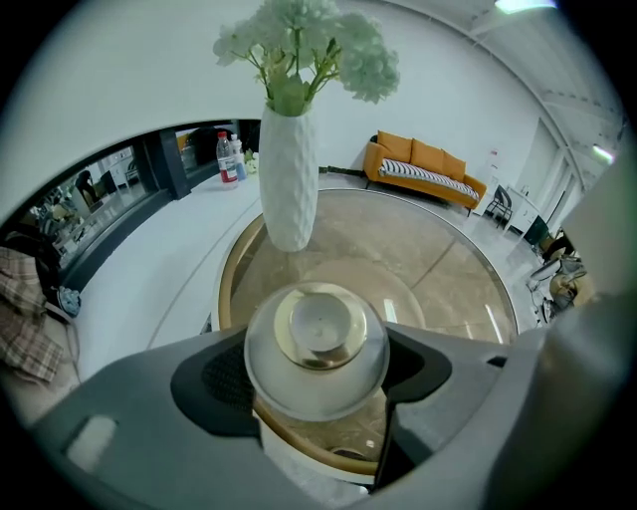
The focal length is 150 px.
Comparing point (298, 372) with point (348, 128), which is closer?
point (298, 372)

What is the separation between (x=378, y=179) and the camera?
1.589 metres

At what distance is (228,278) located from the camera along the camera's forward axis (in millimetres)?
199

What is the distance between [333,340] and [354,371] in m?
0.026

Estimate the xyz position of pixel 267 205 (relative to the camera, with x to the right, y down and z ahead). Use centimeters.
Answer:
(-6.1, -5.8, 17.6)

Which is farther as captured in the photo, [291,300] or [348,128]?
[348,128]

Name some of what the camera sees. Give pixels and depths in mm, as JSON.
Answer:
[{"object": "small container", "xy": [316, 348], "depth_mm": 70}, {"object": "white vase", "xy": [290, 169], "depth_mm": 141}]

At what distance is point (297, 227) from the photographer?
19.6cm

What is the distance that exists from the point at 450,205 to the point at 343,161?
5.954ft

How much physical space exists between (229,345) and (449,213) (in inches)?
97.80

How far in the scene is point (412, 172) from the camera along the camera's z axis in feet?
4.769

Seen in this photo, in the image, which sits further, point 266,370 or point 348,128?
point 348,128

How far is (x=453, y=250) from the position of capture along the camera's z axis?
36.3cm

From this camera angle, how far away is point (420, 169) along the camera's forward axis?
1541 millimetres

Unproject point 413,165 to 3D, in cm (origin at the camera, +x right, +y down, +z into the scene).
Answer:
(129.7, -115.9, 164.6)

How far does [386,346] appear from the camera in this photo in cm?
8.2

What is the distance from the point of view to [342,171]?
7.195ft

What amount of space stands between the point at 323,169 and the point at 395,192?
1116 mm
